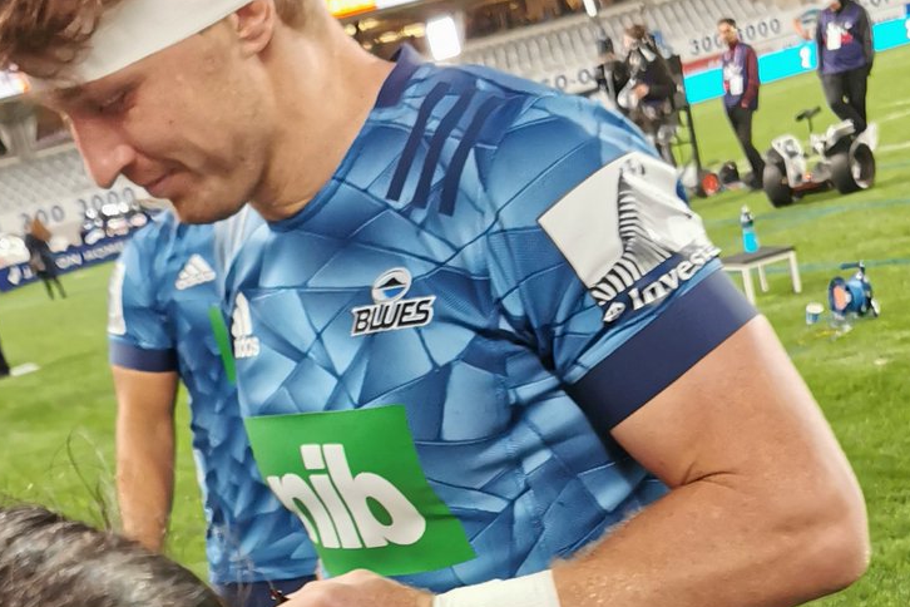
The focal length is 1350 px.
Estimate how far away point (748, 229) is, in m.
9.539
